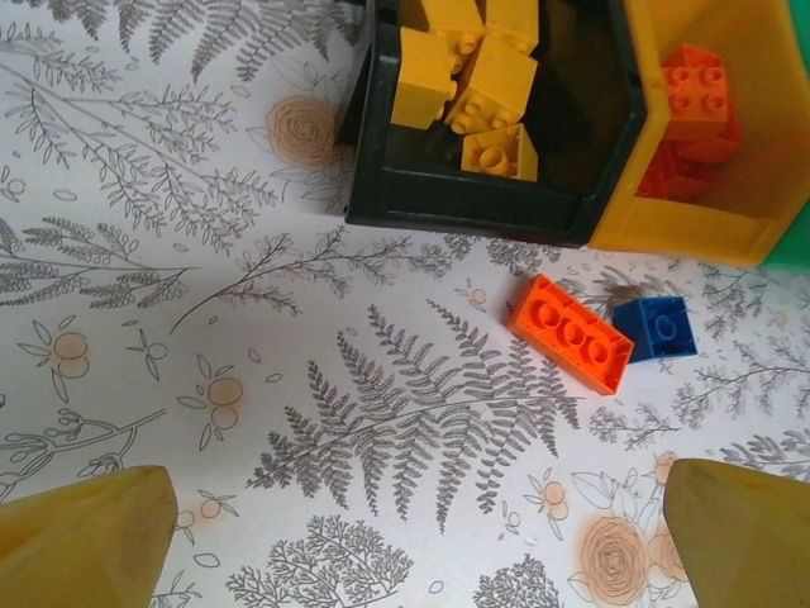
right or left: where does the small yellow-orange lego @ x=496, y=79 have to go to get to the blue brick @ x=653, y=322?
Right

In the image, should the blue brick @ x=653, y=322 move up or down to reach the small yellow-orange lego @ x=496, y=79?
Up

